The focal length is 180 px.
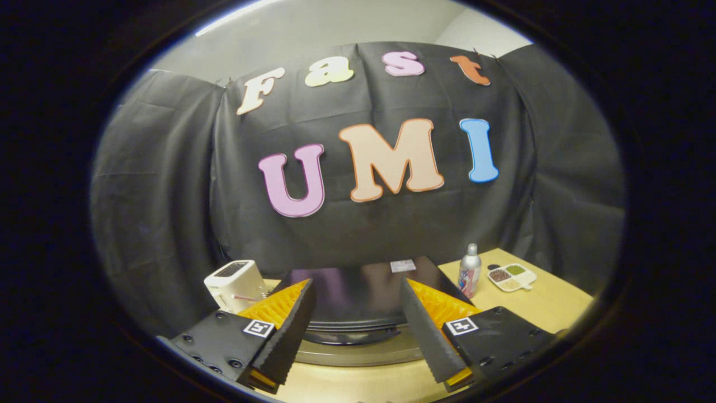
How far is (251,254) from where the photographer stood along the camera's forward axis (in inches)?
29.98

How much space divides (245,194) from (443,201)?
869mm

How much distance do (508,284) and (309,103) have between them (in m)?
1.107

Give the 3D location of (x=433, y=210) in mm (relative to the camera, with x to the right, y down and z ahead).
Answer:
(283, 6, 692)

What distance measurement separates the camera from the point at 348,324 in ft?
0.651

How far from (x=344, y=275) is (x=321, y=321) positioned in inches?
5.86

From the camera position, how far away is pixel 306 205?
0.721 meters

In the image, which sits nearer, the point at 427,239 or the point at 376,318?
the point at 376,318

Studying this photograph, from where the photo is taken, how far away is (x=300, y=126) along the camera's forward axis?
0.674 metres

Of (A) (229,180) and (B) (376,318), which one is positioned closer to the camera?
(B) (376,318)

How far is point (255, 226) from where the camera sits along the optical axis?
29.23 inches

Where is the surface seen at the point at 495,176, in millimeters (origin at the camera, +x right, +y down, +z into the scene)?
(593, -168, 651)

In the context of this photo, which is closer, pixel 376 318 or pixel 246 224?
pixel 376 318

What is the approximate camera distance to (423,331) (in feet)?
0.243

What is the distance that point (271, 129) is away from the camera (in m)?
0.684

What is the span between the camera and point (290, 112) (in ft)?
2.199

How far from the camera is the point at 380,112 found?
646mm

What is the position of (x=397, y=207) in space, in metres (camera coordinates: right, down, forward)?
(0.134, -0.004, 0.698)

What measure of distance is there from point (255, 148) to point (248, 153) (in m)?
0.045

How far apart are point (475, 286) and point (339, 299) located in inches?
15.84

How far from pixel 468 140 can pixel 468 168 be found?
141 millimetres
